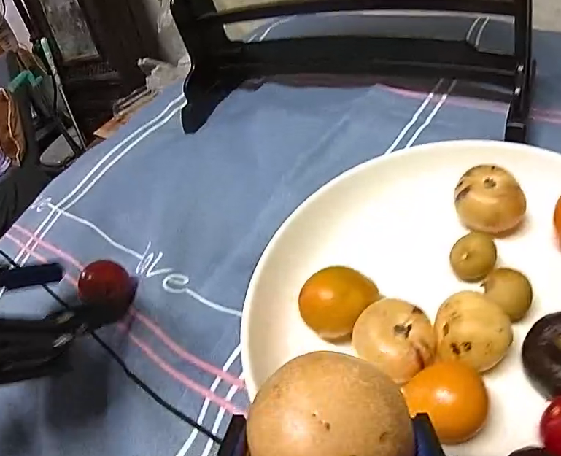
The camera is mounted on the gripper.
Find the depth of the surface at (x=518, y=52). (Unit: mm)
314 millimeters
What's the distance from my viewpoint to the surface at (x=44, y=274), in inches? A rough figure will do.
12 inches
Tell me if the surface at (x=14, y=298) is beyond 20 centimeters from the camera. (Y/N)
Y
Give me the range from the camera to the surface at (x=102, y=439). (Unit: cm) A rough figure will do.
24 centimeters
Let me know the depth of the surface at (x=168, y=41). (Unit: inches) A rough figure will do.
56 inches
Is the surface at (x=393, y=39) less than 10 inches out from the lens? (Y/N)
N
